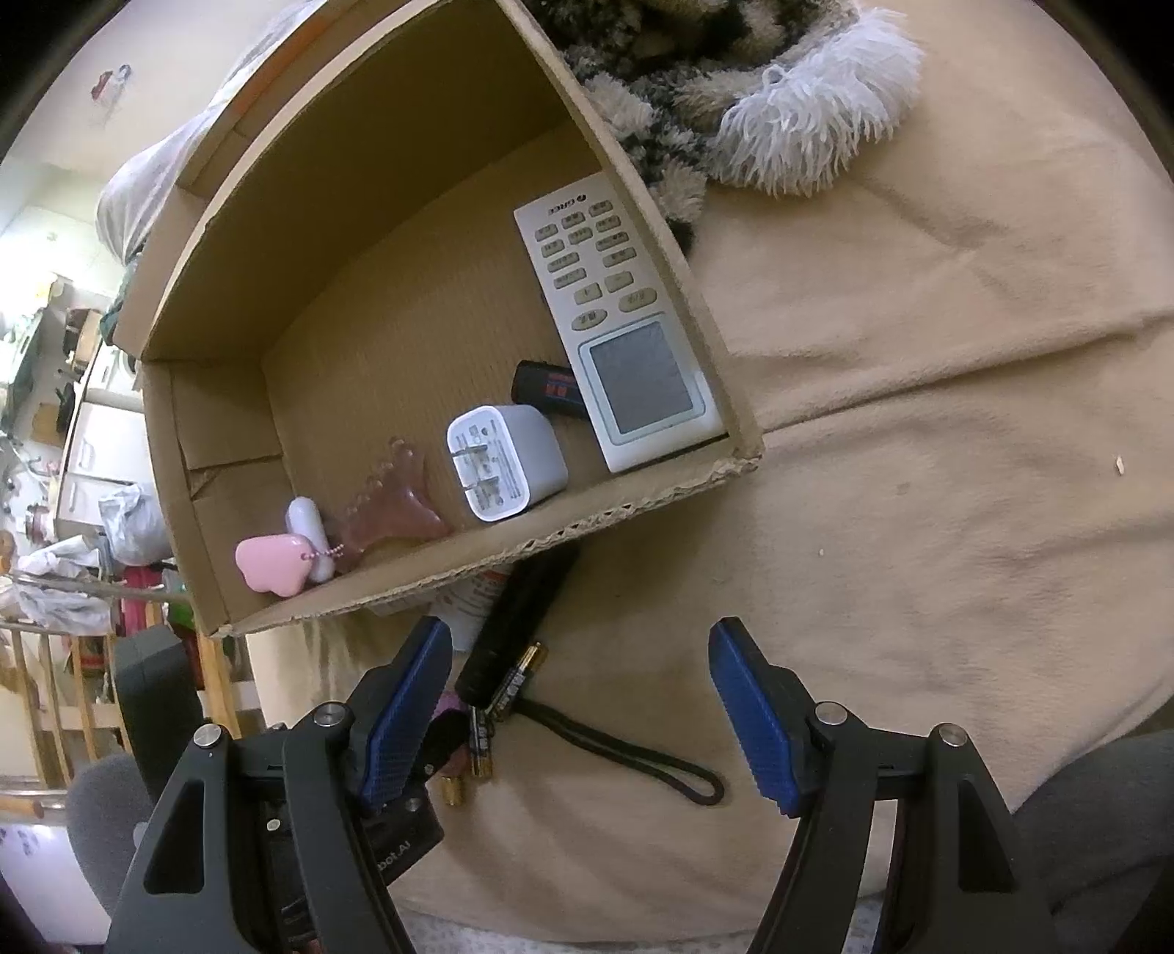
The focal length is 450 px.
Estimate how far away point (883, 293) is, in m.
0.141
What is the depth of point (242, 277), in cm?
16.7
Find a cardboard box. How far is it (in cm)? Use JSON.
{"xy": [646, 500], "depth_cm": 9.0}
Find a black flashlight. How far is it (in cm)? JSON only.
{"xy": [522, 624], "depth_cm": 18.7}
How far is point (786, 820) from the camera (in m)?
0.131
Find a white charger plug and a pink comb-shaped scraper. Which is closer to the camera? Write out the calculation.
White charger plug: at (507, 463), depth ≈ 16.2 cm
Pink comb-shaped scraper: at (397, 500), depth ≈ 22.2 cm
Depths: 16.2 < 22.2
Closer: white charger plug
